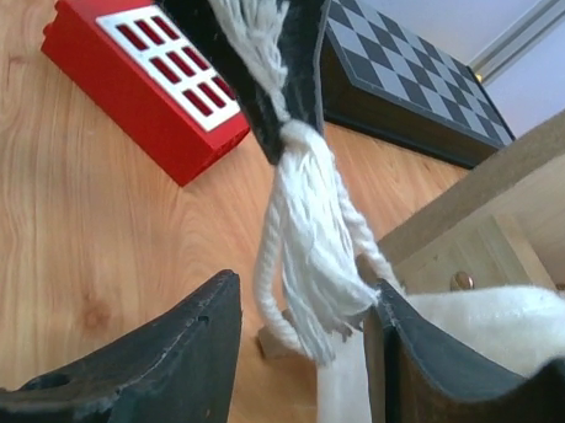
From the viewpoint of this photo, the surface at 400,386 is 7.9 cm away.
The surface at 553,230 is at a depth of 22.9 cm.
The surface at 32,198 and the surface at 404,123 are 32.0 cm apart.
The z-distance from the camera to the surface at 469,27 is 67.4 cm.
The estimated depth of the surface at 404,123 from the camera is 45.2 cm.
The distance from the camera to the surface at 501,219 is 17.8 cm.
The scene depth at the surface at 69,308 is 19.9 cm.
The depth of the surface at 32,198 is 21.6 cm.
